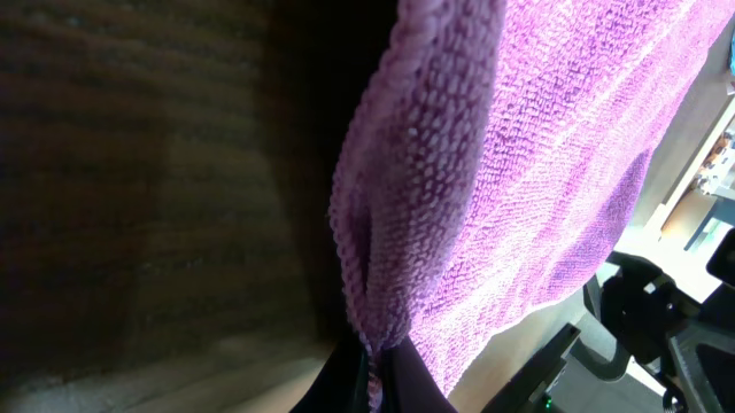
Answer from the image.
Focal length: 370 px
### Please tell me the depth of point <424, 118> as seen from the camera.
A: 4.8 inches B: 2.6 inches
B

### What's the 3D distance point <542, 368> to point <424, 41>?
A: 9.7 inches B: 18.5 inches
B

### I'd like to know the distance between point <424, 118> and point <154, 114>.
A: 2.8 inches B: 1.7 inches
B

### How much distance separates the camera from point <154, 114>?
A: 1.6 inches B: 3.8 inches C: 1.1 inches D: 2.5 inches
A

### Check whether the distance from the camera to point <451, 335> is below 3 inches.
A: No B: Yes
A

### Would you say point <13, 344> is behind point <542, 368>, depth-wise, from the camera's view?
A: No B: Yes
A

